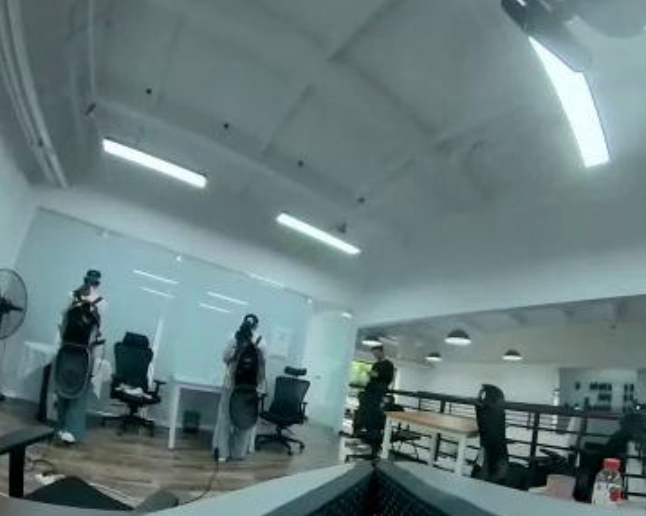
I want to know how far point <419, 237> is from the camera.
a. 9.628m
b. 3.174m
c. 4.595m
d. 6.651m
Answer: c
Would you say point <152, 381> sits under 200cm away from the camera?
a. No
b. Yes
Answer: a
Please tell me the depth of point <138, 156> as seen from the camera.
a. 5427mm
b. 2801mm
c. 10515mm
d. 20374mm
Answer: b
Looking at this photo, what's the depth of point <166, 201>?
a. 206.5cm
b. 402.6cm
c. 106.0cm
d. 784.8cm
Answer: b
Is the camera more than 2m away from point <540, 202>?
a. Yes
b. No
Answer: a
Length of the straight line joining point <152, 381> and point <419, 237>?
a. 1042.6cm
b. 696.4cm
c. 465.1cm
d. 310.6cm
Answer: c
